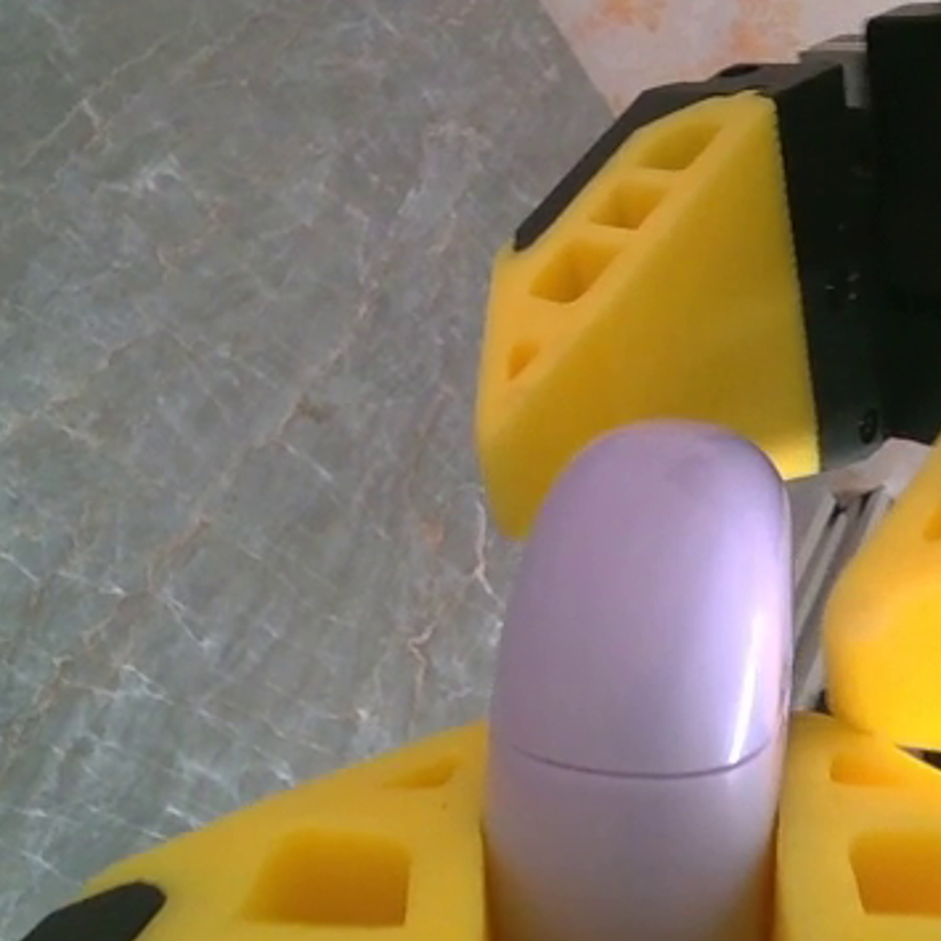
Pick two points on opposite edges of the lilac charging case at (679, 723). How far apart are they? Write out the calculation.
Physical size ≈ 1.9 cm
Edges: (491, 713), (782, 730)
Apparent size = √((782 − 491)² + (730 − 713)²) = 291 px
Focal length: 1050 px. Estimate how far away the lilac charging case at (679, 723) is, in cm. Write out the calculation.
Depth = focal length × physical size ÷ apparent size = 1050 × 1.9 ÷ 291 = 6.9 cm
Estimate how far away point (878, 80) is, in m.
0.15
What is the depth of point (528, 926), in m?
0.07
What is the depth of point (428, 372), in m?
0.44
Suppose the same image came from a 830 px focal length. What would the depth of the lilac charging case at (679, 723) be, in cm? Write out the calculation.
Depth = focal length × physical size ÷ apparent size = 830 × 1.9 ÷ 291 = 5.4 cm
